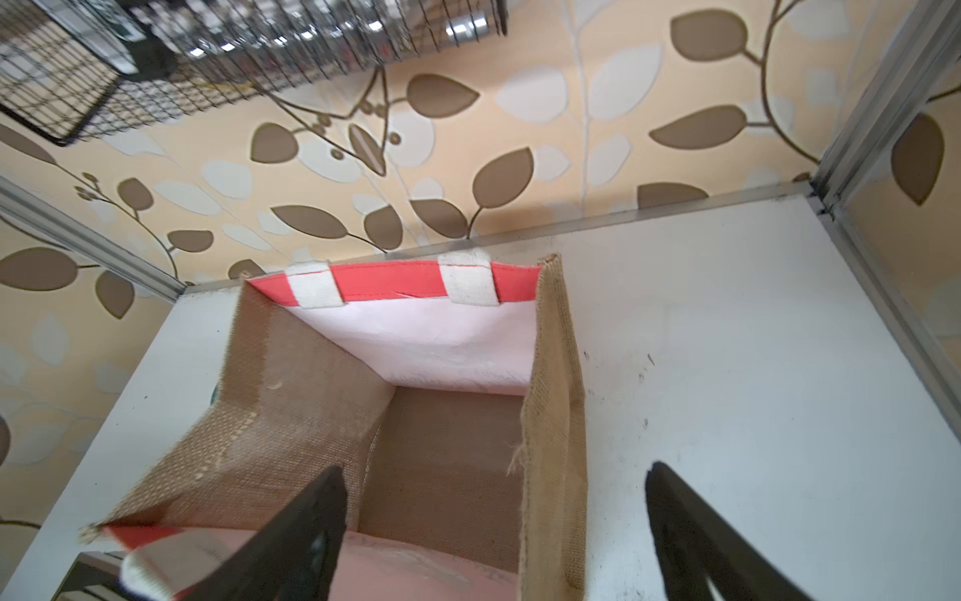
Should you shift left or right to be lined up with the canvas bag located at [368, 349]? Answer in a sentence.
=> In this image, the canvas bag located at [368, 349] sits on the gripper's left.
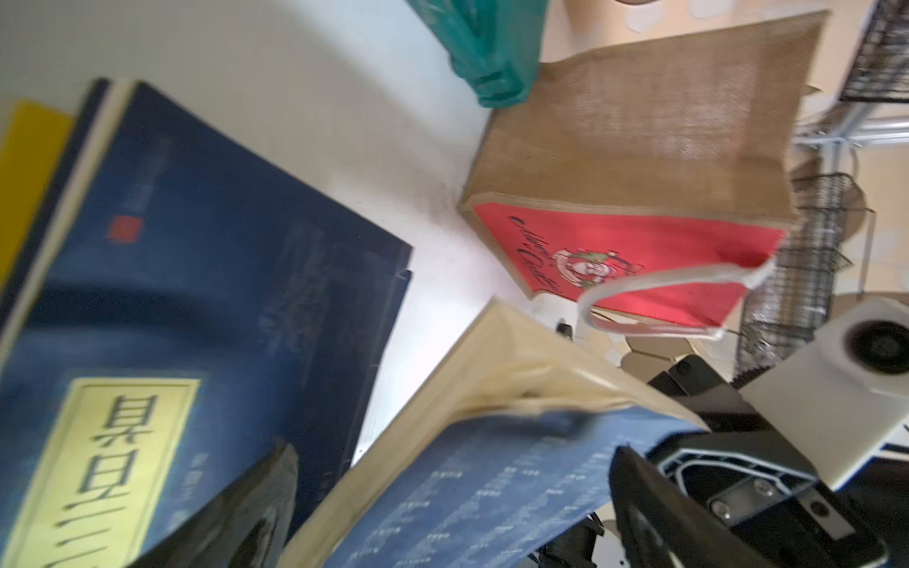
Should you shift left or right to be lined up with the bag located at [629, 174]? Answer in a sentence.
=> In this image, the bag located at [629, 174] sits on the gripper's right.
